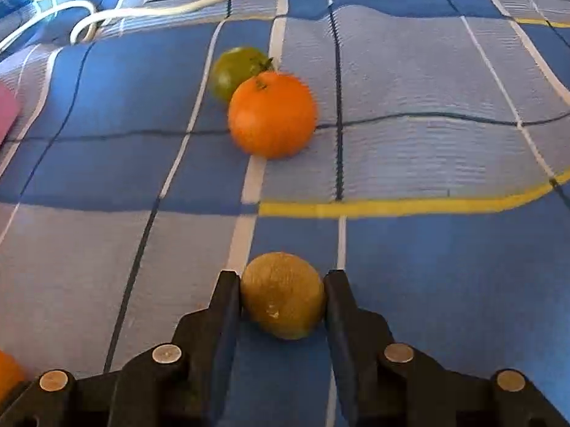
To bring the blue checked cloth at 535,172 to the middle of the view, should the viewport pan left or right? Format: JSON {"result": "right"}
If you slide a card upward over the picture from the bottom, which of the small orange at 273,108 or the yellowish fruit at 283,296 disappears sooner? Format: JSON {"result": "the yellowish fruit"}
